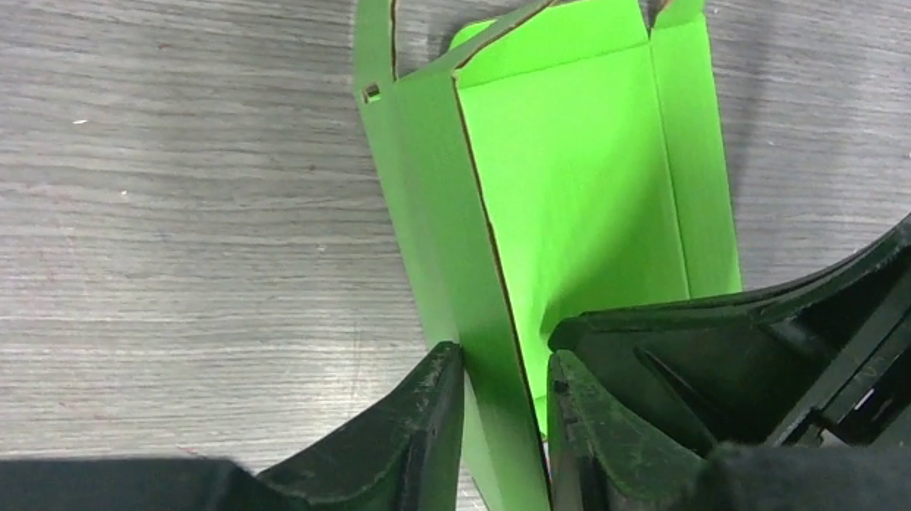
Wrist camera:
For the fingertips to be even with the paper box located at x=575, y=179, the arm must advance 3.5 in.
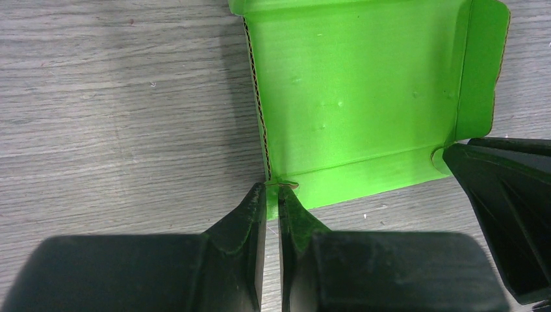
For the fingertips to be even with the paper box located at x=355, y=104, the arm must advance 1.2 in.
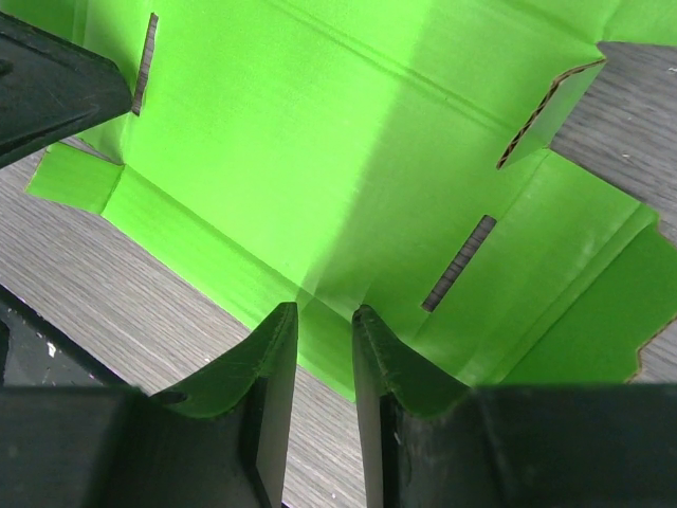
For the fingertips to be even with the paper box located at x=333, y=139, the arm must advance 1.2 in.
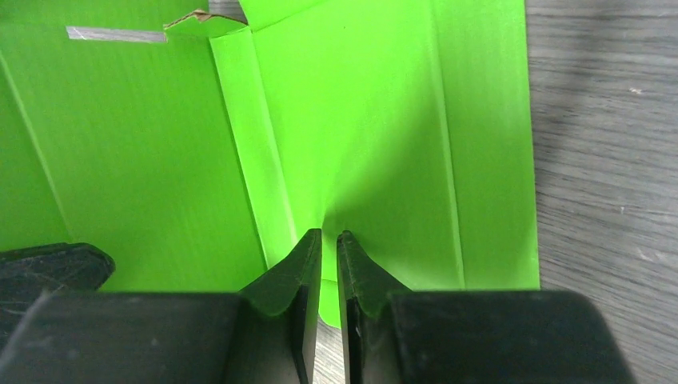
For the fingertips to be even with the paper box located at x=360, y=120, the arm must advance 0.8 in.
